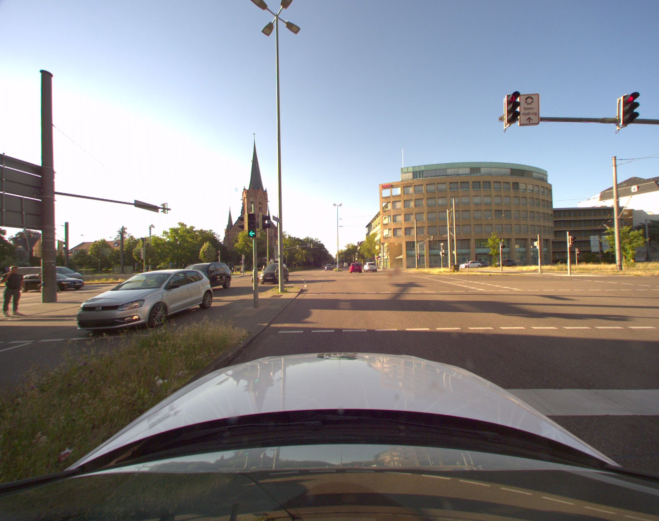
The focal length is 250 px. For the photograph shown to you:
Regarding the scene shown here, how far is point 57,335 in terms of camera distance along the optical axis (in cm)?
597

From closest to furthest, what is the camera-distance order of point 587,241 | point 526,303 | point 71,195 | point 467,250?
point 526,303 < point 71,195 < point 467,250 < point 587,241

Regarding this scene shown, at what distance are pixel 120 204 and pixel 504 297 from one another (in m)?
22.4

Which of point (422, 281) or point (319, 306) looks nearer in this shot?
point (319, 306)

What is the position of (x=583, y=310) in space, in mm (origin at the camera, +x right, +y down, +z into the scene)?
(7132, 1458, 7065)

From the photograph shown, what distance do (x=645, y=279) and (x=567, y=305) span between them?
14261 millimetres

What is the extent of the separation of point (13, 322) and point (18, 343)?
4.30 meters

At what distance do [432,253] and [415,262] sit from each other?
4.53m

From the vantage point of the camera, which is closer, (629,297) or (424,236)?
(629,297)

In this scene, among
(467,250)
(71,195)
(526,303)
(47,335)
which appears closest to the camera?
(47,335)

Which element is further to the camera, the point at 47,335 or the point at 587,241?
the point at 587,241

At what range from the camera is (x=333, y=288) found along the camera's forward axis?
13.5 m

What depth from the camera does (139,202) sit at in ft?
59.4

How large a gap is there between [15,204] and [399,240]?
60714 mm

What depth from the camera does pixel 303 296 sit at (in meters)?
11.0

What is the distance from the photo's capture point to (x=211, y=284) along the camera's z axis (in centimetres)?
928

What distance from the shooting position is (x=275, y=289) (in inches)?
525

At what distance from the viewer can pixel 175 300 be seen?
711 cm

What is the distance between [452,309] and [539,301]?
151 inches

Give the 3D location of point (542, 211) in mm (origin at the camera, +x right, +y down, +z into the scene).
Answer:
(55004, -12437, 65136)

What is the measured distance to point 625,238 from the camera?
91.0ft

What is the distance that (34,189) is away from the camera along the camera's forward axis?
12.4m

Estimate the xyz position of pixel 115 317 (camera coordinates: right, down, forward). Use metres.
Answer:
(-5.30, 1.40, 5.98)
